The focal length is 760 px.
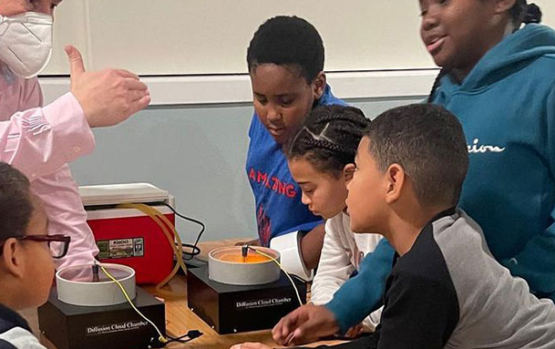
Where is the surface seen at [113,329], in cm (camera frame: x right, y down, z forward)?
(-29, 28, 134)

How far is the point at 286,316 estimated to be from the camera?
144 centimetres

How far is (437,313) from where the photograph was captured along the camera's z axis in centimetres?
115

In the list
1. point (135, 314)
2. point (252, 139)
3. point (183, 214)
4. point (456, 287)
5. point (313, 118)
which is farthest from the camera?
point (183, 214)

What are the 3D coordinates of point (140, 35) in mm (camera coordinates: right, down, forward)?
(-419, -425, 2309)

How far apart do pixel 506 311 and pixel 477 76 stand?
1.57 feet

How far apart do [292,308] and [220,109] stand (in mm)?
1059

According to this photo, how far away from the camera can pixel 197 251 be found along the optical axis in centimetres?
197

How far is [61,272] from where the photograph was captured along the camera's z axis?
1407 mm

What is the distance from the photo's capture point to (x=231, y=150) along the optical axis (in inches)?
97.4

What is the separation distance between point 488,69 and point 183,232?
127 cm

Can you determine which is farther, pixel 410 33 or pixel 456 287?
pixel 410 33

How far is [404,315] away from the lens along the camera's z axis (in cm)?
116

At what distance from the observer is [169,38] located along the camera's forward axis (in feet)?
7.69

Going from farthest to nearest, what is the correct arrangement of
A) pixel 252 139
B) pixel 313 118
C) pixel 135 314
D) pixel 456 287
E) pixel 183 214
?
pixel 183 214
pixel 252 139
pixel 313 118
pixel 135 314
pixel 456 287

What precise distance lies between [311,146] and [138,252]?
1.53ft

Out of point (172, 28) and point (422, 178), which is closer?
point (422, 178)

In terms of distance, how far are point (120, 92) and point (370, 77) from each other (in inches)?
53.2

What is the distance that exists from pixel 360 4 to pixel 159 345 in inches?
61.3

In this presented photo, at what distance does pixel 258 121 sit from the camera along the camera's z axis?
206 cm

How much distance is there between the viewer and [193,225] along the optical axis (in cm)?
246

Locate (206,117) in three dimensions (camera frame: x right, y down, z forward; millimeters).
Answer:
(-227, -183, 2415)

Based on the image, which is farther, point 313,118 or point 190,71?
point 190,71
